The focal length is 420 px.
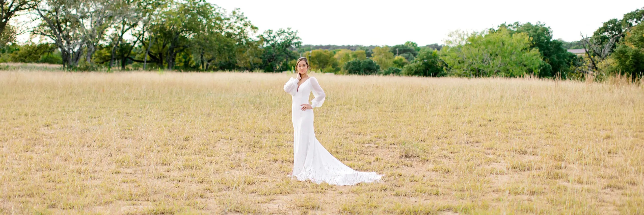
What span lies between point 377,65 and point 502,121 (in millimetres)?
52291

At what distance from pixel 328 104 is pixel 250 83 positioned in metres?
6.36

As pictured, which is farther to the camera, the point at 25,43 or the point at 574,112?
the point at 25,43

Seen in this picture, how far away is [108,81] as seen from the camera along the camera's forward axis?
1716 cm

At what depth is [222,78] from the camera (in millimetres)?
20328

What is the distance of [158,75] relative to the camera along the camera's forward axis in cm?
2036

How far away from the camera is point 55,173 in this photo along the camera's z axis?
16.8 ft

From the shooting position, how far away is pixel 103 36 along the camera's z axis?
3086cm

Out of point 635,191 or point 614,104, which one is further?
point 614,104

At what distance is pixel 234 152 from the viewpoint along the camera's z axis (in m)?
6.62

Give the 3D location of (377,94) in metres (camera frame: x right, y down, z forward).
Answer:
(1.89, -0.46, 14.49)

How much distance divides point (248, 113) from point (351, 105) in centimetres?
318

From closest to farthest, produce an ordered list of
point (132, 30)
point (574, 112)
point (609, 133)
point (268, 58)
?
1. point (609, 133)
2. point (574, 112)
3. point (132, 30)
4. point (268, 58)

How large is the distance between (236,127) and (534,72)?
116 feet

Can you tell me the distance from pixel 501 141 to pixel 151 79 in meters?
15.4

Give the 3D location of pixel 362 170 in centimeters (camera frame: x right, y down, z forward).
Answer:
(55, 85, 571)

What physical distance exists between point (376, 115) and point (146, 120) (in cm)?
539

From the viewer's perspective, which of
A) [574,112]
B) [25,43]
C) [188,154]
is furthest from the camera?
[25,43]

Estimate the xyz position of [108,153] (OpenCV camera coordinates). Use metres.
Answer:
(-3.19, 0.68, 6.32)

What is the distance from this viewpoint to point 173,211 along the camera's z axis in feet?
13.0

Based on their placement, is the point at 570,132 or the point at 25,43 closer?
the point at 570,132

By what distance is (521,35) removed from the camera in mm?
40750

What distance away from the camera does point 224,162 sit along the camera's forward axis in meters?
5.93
